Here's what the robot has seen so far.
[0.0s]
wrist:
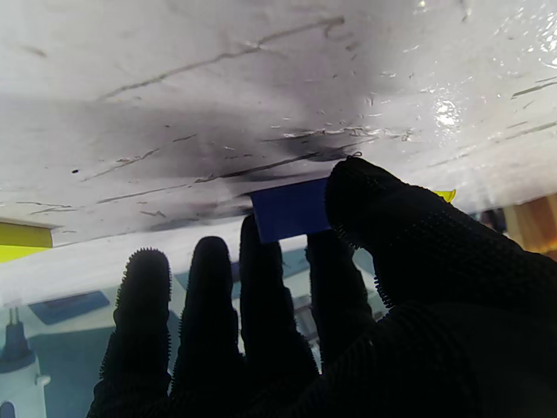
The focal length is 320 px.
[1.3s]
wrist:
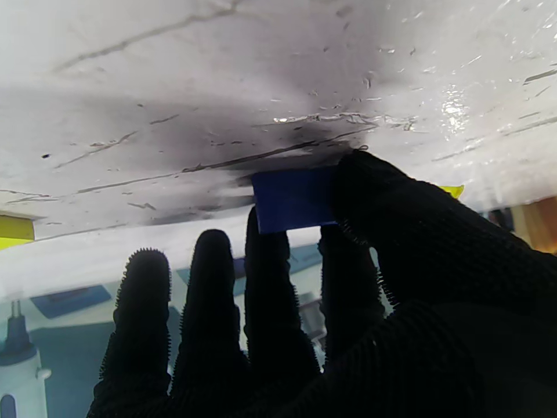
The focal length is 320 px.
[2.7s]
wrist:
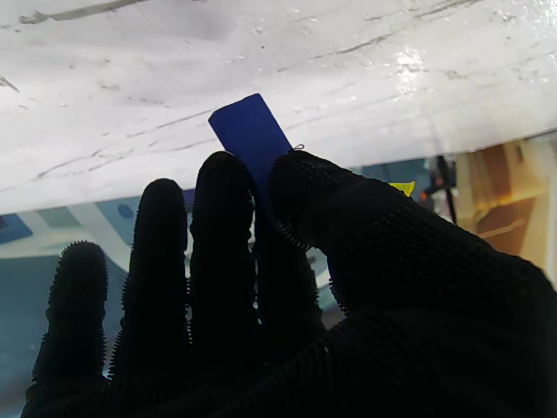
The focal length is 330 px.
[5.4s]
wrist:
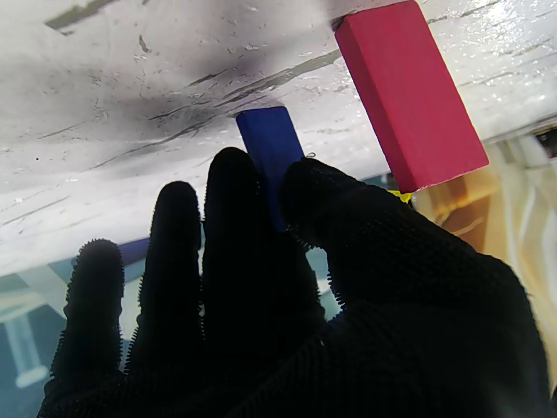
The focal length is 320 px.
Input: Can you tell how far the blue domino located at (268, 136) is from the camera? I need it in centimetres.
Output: 10.5
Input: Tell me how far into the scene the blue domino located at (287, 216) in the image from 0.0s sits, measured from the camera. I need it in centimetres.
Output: 9.9
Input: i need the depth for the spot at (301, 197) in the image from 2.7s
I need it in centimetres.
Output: 8.4
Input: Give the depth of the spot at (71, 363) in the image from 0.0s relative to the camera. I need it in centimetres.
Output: 43.6
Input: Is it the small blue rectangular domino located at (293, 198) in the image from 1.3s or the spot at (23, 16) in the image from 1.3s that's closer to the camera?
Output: spot at (23, 16) in the image from 1.3s
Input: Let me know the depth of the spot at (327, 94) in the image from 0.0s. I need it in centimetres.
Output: 6.3
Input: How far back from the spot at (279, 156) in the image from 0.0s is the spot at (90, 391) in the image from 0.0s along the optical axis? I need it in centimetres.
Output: 34.9
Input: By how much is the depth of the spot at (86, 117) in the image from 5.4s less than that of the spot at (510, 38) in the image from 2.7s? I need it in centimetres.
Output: 8.2
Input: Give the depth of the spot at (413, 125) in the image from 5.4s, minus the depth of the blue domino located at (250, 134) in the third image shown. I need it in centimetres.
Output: -3.3
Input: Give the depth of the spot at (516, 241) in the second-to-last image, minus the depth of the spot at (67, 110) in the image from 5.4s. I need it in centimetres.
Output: 130.4
